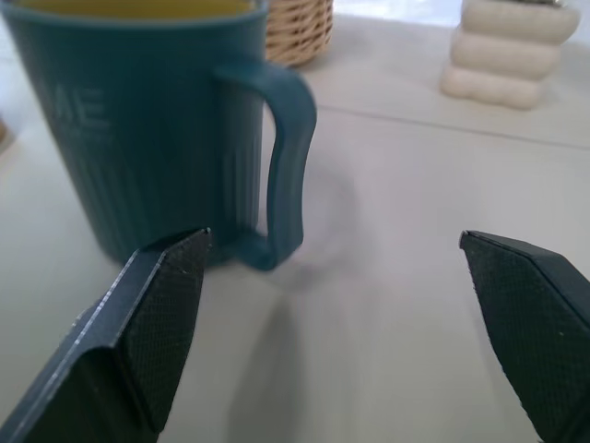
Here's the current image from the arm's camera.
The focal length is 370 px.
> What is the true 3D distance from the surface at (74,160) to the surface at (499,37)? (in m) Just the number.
0.325
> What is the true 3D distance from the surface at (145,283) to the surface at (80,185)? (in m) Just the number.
0.081
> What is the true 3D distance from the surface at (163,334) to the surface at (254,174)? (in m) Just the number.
0.086
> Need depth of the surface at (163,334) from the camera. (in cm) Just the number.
6.8
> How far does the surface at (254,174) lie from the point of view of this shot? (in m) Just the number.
0.144
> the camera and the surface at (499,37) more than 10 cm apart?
Yes
